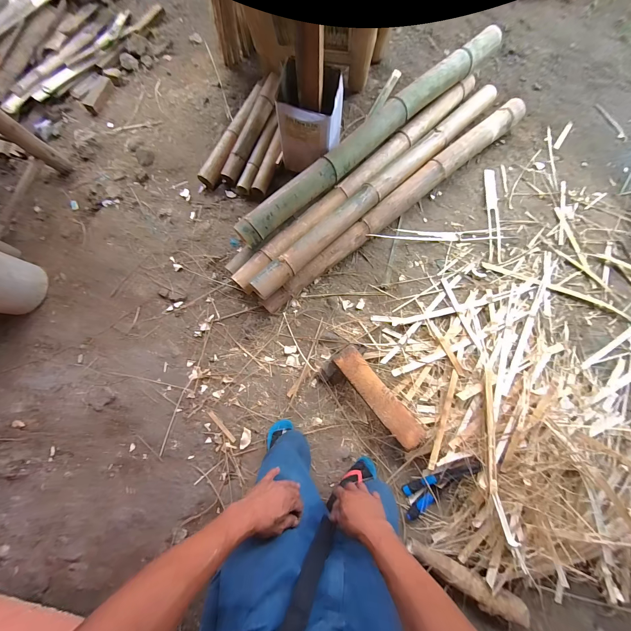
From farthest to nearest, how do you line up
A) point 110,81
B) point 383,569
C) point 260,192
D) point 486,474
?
1. point 110,81
2. point 260,192
3. point 486,474
4. point 383,569

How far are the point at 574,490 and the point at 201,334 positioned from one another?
5.303ft

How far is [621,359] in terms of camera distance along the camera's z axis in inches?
48.24

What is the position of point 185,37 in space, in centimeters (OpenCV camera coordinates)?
(-86.2, -184.8, 181.9)

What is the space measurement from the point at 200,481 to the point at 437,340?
115.1 centimetres

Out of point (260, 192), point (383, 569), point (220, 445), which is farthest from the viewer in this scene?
point (260, 192)

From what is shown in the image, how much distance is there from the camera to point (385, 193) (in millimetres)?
1230

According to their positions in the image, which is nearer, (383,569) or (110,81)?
(383,569)

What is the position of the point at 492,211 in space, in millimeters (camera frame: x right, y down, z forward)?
(881, -517, 1361)

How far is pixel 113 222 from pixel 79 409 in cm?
90.3

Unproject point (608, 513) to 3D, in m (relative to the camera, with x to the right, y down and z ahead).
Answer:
(1.123, 0.761, 1.049)

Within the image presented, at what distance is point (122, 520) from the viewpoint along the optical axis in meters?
1.10

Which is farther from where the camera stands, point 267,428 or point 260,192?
point 260,192

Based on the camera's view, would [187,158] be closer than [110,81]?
Yes

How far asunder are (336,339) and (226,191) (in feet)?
3.11

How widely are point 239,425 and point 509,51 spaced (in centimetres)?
265.3

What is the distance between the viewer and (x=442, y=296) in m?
1.26

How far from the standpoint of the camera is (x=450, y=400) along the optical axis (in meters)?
1.11

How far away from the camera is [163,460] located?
44.54 inches

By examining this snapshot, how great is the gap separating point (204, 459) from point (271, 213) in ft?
3.46

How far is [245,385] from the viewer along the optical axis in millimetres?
1176

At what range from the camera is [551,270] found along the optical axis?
51.61 inches

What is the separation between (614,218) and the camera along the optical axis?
1366 millimetres
